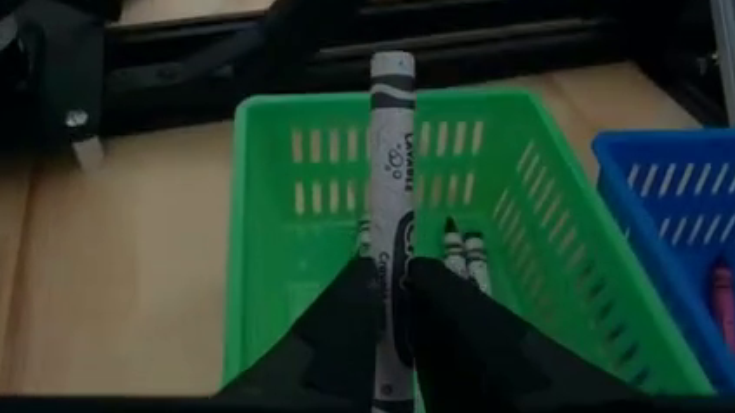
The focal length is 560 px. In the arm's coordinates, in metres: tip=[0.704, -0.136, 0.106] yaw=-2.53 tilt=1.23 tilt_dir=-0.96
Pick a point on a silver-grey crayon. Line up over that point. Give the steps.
Silver-grey crayon: pixel (390, 169)
Spot straight below the gripper: (403, 286)
Error right in the image ≈ -0.002 m
Error up in the image ≈ 0.008 m
Image right, in the arm's axes = (cos(yaw), sin(yaw)) = (cos(-2.53), sin(-2.53)) = (-0.819, -0.574)
Image up, in the arm's axes = (-sin(yaw), cos(yaw)) = (0.574, -0.819)
Move = error right · image right + error up · image up = -0.002 · (-0.819, -0.574) + 0.008 · (0.574, -0.819) = (0.006, -0.005) m
Goal = tip + move = (0.704, -0.136) + (0.006, -0.005) = (0.710, -0.141) m
Length of the move = √(0.006² + (-0.005)²) = 0.008 m
Lined up before moving (within 0.02 m)? 0.008 < 0.02, so yes
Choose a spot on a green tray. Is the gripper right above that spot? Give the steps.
Green tray: pixel (311, 169)
Spot straight below the gripper: (403, 286)
Error right in the image ≈ -0.025 m
Error up in the image ≈ 0.098 m
Image right, in the arm's axes = (cos(yaw), sin(yaw)) = (cos(-2.53), sin(-2.53)) = (-0.819, -0.574)
Image up, in the arm's axes = (-sin(yaw), cos(yaw)) = (0.574, -0.819)
Move = error right · image right + error up · image up = -0.025 · (-0.819, -0.574) + 0.098 · (0.574, -0.819) = (0.077, -0.066) m
Goal = tip + move = (0.704, -0.136) + (0.077, -0.066) = (0.781, -0.202) m
Length of the move = √(0.077² + (-0.066)²) = 0.101 m
Lined up (within 0.02 m)? 0.101 ≥ 0.02, so no
